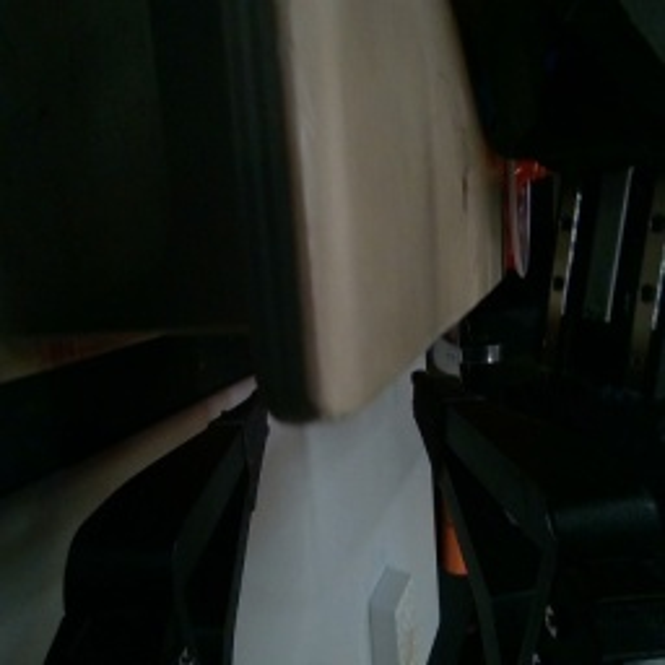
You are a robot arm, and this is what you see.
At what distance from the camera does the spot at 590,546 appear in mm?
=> 72 millimeters
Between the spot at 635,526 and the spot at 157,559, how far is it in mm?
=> 84 millimeters
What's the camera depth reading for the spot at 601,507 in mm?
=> 72 millimeters
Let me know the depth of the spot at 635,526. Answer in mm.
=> 72 millimeters
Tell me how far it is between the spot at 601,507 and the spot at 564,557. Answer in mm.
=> 9 millimeters
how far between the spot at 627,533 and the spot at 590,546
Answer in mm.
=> 7 millimeters
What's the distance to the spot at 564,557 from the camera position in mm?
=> 72 millimeters
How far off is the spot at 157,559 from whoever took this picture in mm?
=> 69 millimeters
